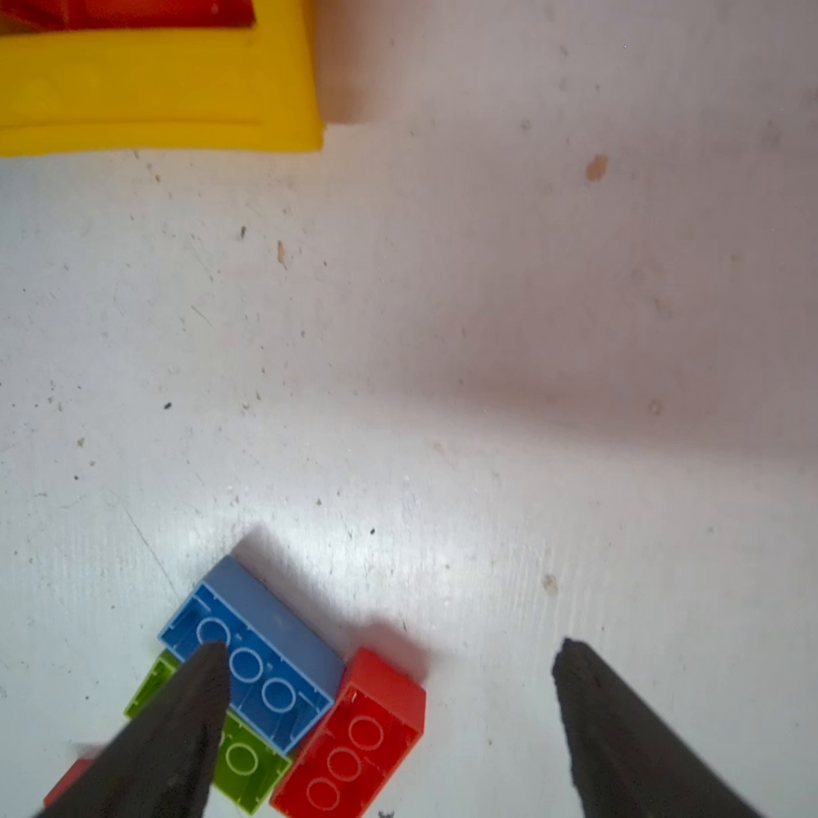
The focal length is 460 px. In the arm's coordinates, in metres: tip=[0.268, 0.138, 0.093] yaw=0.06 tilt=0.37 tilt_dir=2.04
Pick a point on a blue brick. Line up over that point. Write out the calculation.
Blue brick: pixel (288, 669)
Going straight down, the gripper lands at: (415, 519)
Offset right in the picture ≈ -0.046 m
Offset up in the picture ≈ -0.052 m
Picture right, in the arm's axes = (cos(yaw), sin(yaw)) = (cos(0.06), sin(0.06)) = (0.998, 0.060)
Picture up, in the arm's axes = (-sin(yaw), cos(yaw)) = (-0.060, 0.998)
Move = offset right × picture right + offset up × picture up = -0.046 × (0.998, 0.060) + (-0.052) × (-0.060, 0.998) = (-0.043, -0.055) m
Goal = tip + move = (0.268, 0.138) + (-0.043, -0.055) = (0.225, 0.083) m
Distance to move = √((-0.043)² + (-0.055)²) = 0.070 m
Already lined up (within 0.02 m)? 0.070 ≥ 0.02, so no
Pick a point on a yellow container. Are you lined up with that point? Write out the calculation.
Yellow container: pixel (11, 92)
Going straight down, the gripper lands at: (415, 519)
Offset right in the picture ≈ -0.112 m
Offset up in the picture ≈ 0.129 m
Picture right, in the arm's axes = (cos(yaw), sin(yaw)) = (cos(0.06), sin(0.06)) = (0.998, 0.060)
Picture up, in the arm's axes = (-sin(yaw), cos(yaw)) = (-0.060, 0.998)
Move = offset right × picture right + offset up × picture up = -0.112 × (0.998, 0.060) + 0.129 × (-0.060, 0.998) = (-0.120, 0.122) m
Goal = tip + move = (0.268, 0.138) + (-0.120, 0.122) = (0.148, 0.260) m
Distance to move = √((-0.120)² + 0.122²) = 0.171 m
Lined up (within 0.02 m)? 0.171 ≥ 0.02, so no
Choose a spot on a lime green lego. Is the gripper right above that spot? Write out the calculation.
Lime green lego: pixel (251, 765)
Going straight down, the gripper lands at: (415, 519)
Offset right in the picture ≈ -0.060 m
Offset up in the picture ≈ -0.090 m
Picture right, in the arm's axes = (cos(yaw), sin(yaw)) = (cos(0.06), sin(0.06)) = (0.998, 0.060)
Picture up, in the arm's axes = (-sin(yaw), cos(yaw)) = (-0.060, 0.998)
Move = offset right × picture right + offset up × picture up = -0.060 × (0.998, 0.060) + (-0.090) × (-0.060, 0.998) = (-0.054, -0.093) m
Goal = tip + move = (0.268, 0.138) + (-0.054, -0.093) = (0.214, 0.045) m
Distance to move = √((-0.054)² + (-0.093)²) = 0.108 m
Lined up (within 0.02 m)? 0.108 ≥ 0.02, so no
